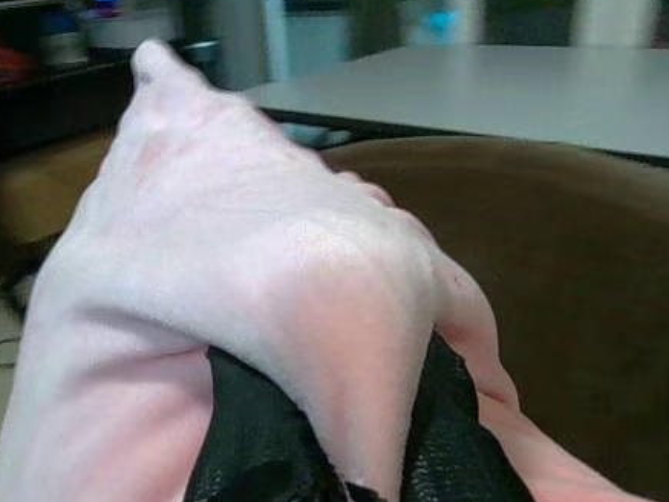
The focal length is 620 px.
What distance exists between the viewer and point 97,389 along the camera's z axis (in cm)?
11.0

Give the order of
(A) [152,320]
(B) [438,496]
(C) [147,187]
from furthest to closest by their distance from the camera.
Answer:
(C) [147,187], (A) [152,320], (B) [438,496]

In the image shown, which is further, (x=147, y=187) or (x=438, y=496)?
(x=147, y=187)

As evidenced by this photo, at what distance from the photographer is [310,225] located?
0.077m

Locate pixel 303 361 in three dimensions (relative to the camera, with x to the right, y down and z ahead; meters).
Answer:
(-0.003, 0.012, 0.067)

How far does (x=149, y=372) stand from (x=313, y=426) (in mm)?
52

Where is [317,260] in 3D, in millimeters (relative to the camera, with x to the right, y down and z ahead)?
(-2, 1, 71)

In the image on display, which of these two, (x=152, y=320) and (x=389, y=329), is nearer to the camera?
(x=389, y=329)

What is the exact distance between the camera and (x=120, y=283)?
0.364 ft

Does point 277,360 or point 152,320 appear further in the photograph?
point 152,320

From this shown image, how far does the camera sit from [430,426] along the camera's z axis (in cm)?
6.5

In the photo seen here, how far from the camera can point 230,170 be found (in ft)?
0.527

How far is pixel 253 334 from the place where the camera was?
0.238 ft

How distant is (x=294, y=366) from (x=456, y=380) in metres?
0.020

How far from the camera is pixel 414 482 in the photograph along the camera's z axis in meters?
0.061

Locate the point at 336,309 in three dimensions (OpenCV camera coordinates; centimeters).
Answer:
(0.0, 0.6, 6.8)

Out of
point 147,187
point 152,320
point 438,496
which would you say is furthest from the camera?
point 147,187

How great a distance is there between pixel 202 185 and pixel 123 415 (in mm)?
65

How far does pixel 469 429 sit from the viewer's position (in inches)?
2.58

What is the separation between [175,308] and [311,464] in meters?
0.043

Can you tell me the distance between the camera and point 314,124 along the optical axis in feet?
3.145

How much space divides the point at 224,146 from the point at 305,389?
0.412ft
